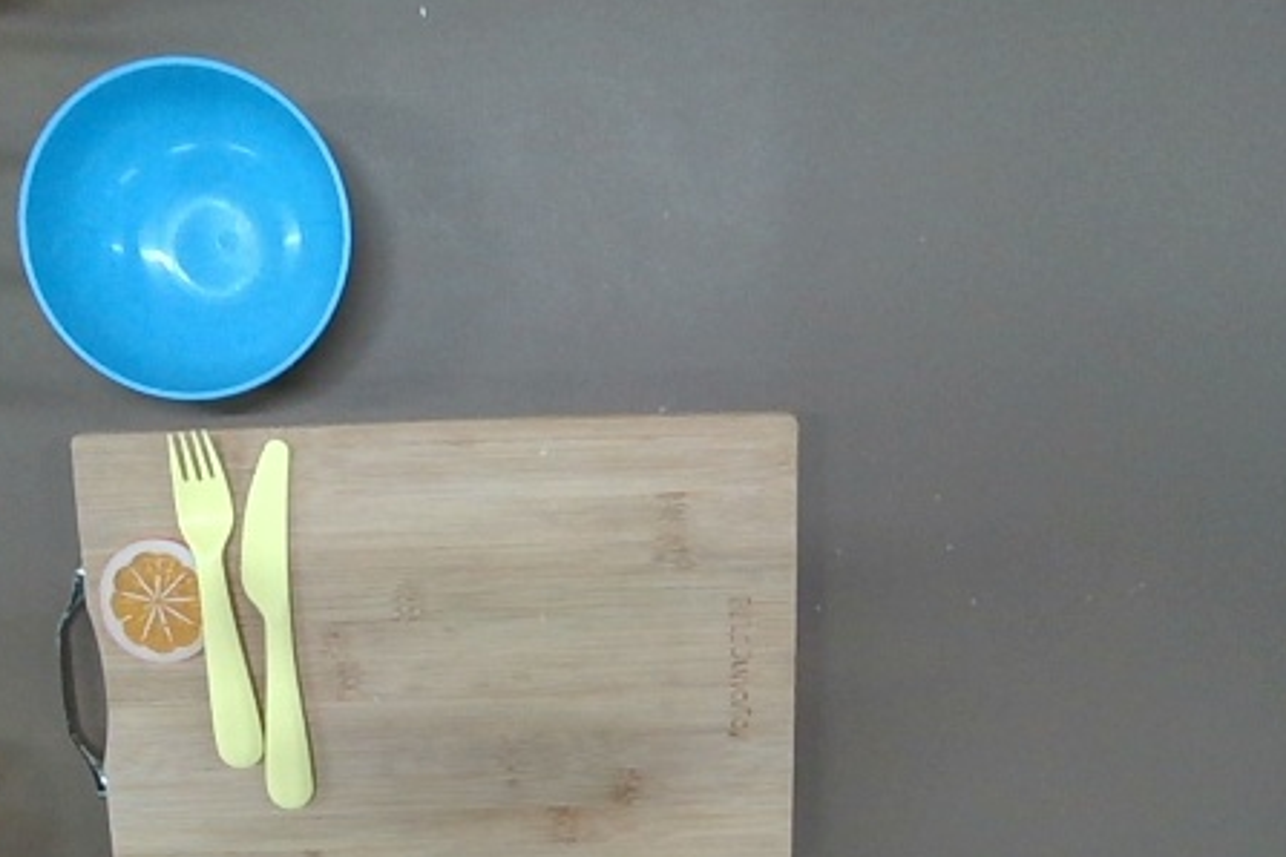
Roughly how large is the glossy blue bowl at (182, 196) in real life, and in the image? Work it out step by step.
Actual size ≈ 13.4 cm
Opposite edges: (184, 58), (184, 398)
Size in pixels = 398 - 58 = 340 px
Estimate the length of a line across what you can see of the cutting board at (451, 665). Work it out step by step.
Actual size ≈ 32.2 cm
Opposite edges: (105, 672), (793, 660)
Size in pixels = √((793 - 105)² + (672 - 660)²) = 688 px
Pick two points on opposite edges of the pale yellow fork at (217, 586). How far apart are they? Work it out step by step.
Actual size ≈ 15.8 cm
Opposite edges: (192, 433), (248, 767)
Size in pixels = √((248 - 192)² + (767 - 433)²) = 339 px
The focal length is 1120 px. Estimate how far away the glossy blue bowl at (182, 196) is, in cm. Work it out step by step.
Depth = focal length × actual size / size in pixels = 1120 × 13.4 / 340 = 44.1 cm
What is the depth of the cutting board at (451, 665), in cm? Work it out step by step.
Depth = focal length × actual size / size in pixels = 1120 × 32.2 / 688 = 52.4 cm
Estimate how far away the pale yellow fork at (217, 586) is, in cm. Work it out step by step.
Depth = focal length × actual size / size in pixels = 1120 × 15.8 / 339 = 52.2 cm
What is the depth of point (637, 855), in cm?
53.8
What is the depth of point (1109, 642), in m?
0.532
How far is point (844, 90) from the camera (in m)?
0.490
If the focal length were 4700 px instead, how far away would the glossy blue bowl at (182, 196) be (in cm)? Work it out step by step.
Depth = focal length × actual size / size in pixels = 4700 × 13.4 / 340 = 185.2 cm
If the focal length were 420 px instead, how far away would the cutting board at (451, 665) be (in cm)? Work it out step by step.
Depth = focal length × actual size / size in pixels = 420 × 32.2 / 688 = 19.7 cm
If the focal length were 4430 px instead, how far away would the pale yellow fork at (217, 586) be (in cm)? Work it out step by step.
Depth = focal length × actual size / size in pixels = 4430 × 15.8 / 339 = 206.5 cm
